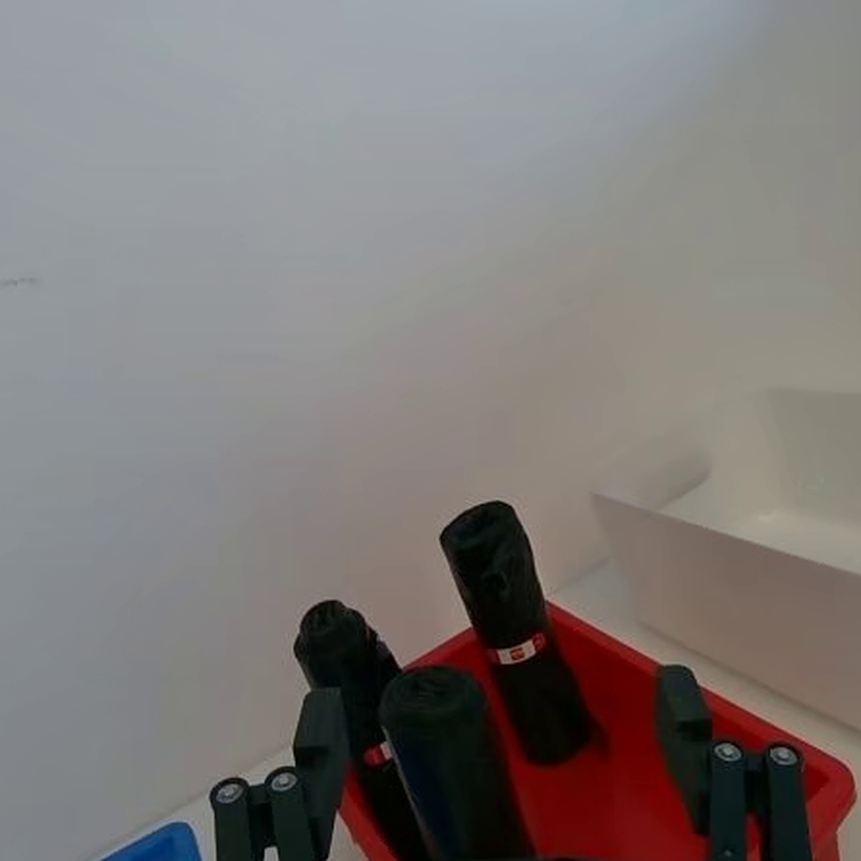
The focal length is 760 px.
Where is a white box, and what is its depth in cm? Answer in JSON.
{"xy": [763, 549], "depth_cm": 40.1}
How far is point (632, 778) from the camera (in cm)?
42.4
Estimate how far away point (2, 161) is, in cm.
40.3
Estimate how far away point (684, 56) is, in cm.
60.5
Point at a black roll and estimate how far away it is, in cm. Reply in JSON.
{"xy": [485, 541], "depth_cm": 39.4}
